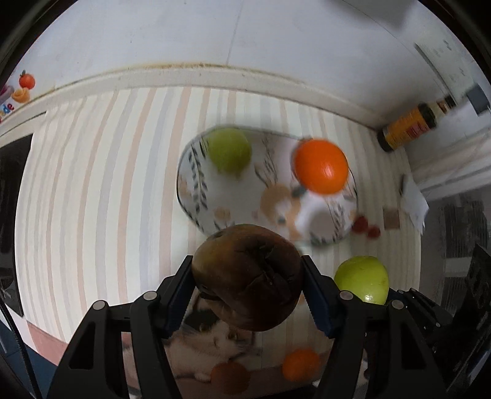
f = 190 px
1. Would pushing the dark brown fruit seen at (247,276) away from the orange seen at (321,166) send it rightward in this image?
no
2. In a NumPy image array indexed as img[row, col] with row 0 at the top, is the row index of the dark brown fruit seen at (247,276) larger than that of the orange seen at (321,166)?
yes
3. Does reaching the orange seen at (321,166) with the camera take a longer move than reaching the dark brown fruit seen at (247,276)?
yes
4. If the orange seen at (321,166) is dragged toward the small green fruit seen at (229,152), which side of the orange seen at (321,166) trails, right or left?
right
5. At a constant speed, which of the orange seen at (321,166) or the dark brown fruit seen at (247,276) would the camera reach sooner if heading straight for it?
the dark brown fruit
